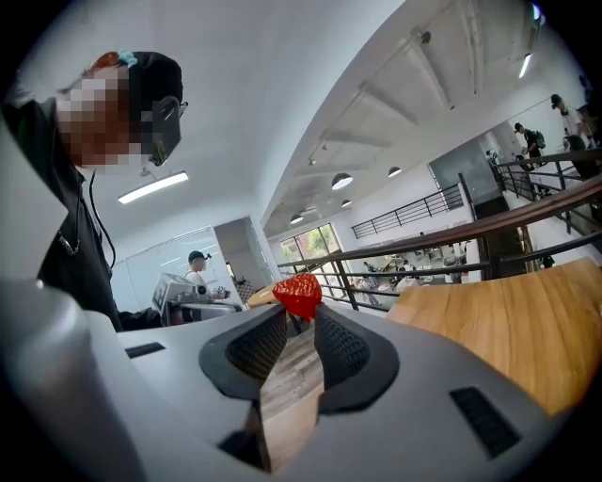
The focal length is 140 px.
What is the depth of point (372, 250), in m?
0.842
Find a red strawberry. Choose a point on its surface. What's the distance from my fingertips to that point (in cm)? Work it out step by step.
Where the fingertips would meet: pixel (292, 310), depth ≈ 10.7 cm
Red strawberry: pixel (298, 293), depth ≈ 10.3 cm
Ahead = object depth − fingertip depth = 10.3 − 10.7 = -0.4 cm
Right of the fingertips ≈ 0.5 cm
Down from the fingertips ≈ -1.6 cm
Distance = √(ahead² + right² + down²) = √((-0.4)² + 0.5² + (-1.6)²) = 1.7 cm
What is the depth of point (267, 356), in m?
0.076
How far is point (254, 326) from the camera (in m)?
0.068
